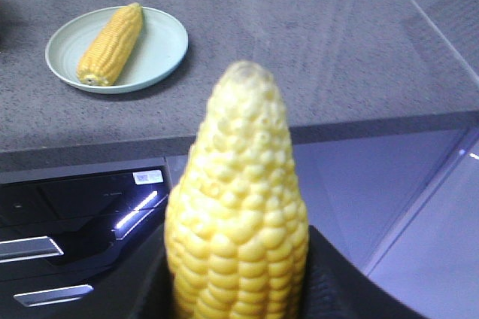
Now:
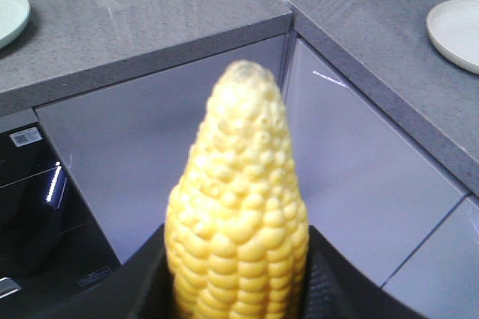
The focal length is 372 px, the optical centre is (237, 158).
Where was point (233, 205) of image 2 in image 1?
moved
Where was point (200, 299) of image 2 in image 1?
moved
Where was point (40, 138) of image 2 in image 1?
[161, 180]
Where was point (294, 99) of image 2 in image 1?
[448, 197]
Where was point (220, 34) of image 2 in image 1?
[392, 119]
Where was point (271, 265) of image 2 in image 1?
moved
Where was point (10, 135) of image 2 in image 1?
[134, 173]
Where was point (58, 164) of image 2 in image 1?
hidden
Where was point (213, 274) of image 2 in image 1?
moved
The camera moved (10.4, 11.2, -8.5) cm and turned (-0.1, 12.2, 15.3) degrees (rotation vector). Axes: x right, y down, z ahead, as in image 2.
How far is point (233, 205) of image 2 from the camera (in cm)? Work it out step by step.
Match in image 1: it moved, so can't triangulate
Estimated depth ~ 8.4 cm
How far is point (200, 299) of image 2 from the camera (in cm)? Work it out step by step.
Match in image 1: it moved, so can't triangulate
Estimated depth ~ 9.0 cm
